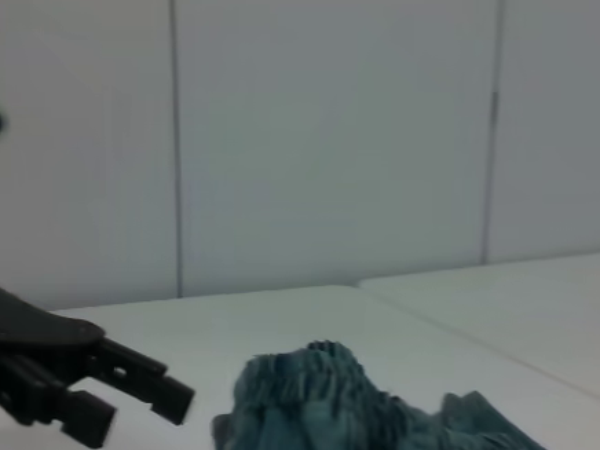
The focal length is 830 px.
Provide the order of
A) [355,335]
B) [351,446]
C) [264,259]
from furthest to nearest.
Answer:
[264,259] > [355,335] > [351,446]

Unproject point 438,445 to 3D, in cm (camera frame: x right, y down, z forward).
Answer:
(7.3, 11.6, 44.0)

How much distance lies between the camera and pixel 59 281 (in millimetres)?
797

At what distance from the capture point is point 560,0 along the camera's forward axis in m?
0.967

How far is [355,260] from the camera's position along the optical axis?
931 millimetres

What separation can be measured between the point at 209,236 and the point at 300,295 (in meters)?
0.113

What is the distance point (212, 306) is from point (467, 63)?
0.391 metres

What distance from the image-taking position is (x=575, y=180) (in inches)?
41.00

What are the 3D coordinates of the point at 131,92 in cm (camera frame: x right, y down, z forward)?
(-15.8, -12.4, 78.5)

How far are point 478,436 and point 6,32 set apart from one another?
20.50 inches

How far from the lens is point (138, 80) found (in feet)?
2.575

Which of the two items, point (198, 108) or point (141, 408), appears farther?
point (198, 108)

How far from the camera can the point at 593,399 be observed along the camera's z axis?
61.2cm

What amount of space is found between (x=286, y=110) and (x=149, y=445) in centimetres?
43.3

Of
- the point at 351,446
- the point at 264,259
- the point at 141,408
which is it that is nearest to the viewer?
the point at 351,446

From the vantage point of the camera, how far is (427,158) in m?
0.941

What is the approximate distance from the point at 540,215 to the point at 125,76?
1.754 ft

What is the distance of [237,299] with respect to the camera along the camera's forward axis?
84.1 cm

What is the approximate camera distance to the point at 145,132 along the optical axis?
2.622ft

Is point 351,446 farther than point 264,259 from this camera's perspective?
No

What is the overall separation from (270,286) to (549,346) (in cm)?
29.9

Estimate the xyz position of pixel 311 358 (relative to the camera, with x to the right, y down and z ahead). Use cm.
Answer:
(0.6, 7.3, 45.1)

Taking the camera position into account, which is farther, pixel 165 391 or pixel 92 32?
pixel 92 32
